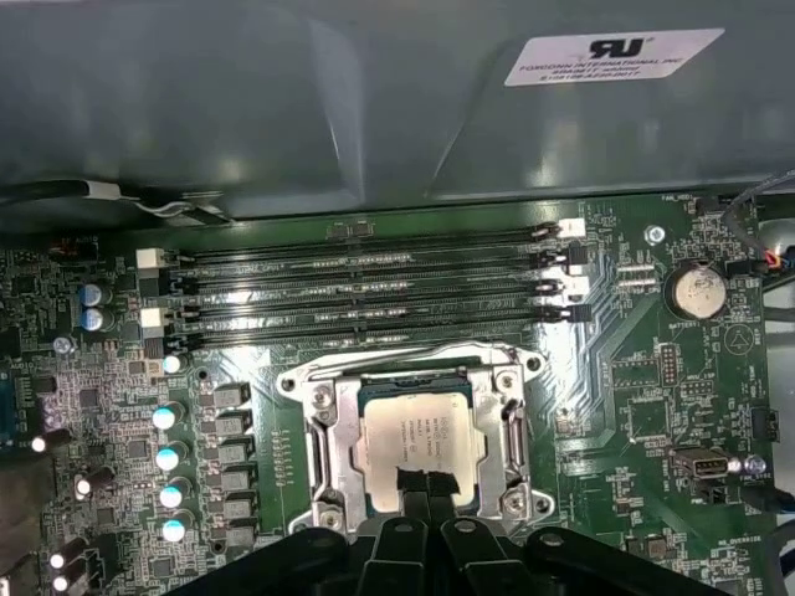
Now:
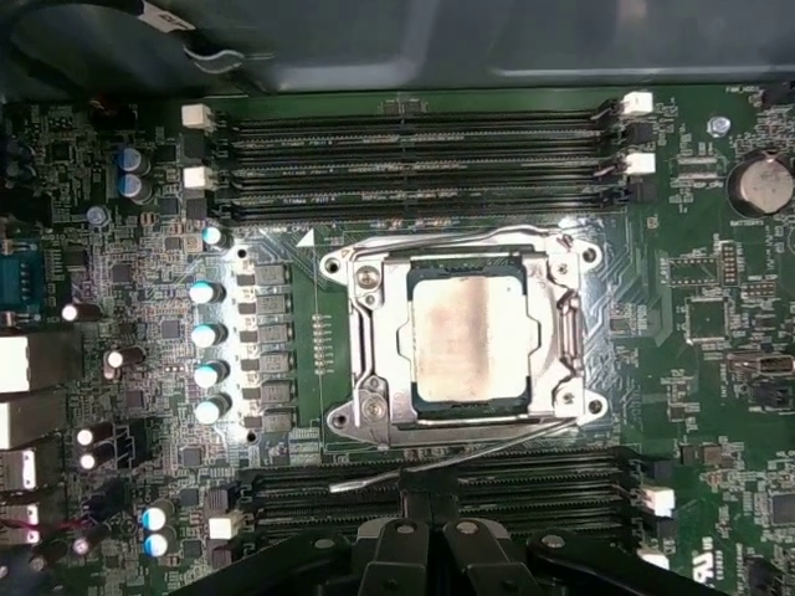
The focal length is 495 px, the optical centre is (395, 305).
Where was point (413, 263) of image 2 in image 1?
[364, 381]
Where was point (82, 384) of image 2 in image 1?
[55, 503]
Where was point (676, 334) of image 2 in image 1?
[619, 434]
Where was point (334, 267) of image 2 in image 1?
[290, 385]
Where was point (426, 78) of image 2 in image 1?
[372, 203]
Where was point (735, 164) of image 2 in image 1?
[672, 270]
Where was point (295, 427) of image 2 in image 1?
[258, 537]
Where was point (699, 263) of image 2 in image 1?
[640, 366]
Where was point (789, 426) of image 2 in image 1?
[730, 516]
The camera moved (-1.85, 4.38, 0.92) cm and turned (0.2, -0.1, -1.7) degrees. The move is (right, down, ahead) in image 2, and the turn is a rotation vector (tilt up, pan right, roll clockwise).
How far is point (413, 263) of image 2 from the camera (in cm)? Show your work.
Match in image 1: (364, 381)
Lens distortion: small
With the camera's turn undone = (364, 381) rotated by (-0.2, 0.1, 1.7) degrees = (363, 382)
Parallax in y = 382 - 263 = 119 px
Pixels from centre = 382 - 305 = 77 px
Depth = (focal length * move down - pixels from centre * move ahead) / parallax = (495 * 4.38 - 77 * 0.92) / 119 = (2168.1 - 70.84) / 119 = 2097.26 / 119 = 17.6 cm
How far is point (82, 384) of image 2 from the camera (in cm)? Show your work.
Match in image 1: (55, 503)
Lens distortion: small
With the camera's turn undone = (55, 503) rotated by (-0.2, 0.1, 1.7) degrees = (50, 495)
Parallax in y = 495 - 384 = 111 px
Pixels from centre = 495 - 305 = 190 px
Depth = (focal length * move down - pixels from centre * move ahead) / parallax = (495 * 4.38 - 190 * 0.92) / 111 = (2168.1 - 174.8) / 111 = 1993.3 / 111 = 18.0 cm
